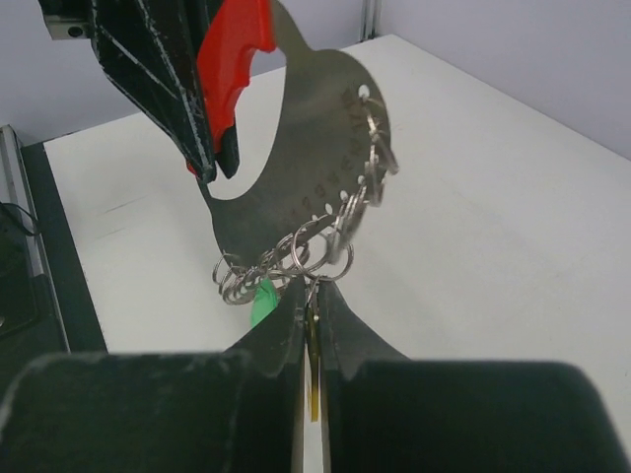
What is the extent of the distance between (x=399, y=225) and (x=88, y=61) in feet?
1.831

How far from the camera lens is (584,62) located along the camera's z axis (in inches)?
21.25

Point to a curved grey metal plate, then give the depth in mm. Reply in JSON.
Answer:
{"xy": [296, 148], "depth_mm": 132}

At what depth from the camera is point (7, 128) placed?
1.985 ft

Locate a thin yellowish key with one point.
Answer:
(313, 384)

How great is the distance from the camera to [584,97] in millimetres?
559

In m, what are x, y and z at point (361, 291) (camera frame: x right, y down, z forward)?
(0.047, 0.053, 0.409)

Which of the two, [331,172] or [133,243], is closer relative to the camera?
[331,172]

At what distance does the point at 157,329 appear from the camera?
0.383 metres

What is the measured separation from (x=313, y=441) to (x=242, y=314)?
0.458 feet

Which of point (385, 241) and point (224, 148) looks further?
point (385, 241)

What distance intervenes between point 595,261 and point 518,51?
0.374 metres

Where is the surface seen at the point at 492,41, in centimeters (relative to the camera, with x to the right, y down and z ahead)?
(29.6, -33.6, 64.1)

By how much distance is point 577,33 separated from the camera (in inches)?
20.96

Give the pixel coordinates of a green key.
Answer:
(262, 301)

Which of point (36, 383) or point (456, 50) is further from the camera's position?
point (456, 50)

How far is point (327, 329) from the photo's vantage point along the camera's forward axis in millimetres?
93

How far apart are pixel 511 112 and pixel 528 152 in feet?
0.340

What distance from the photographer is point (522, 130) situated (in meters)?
0.592

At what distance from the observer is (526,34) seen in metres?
0.588
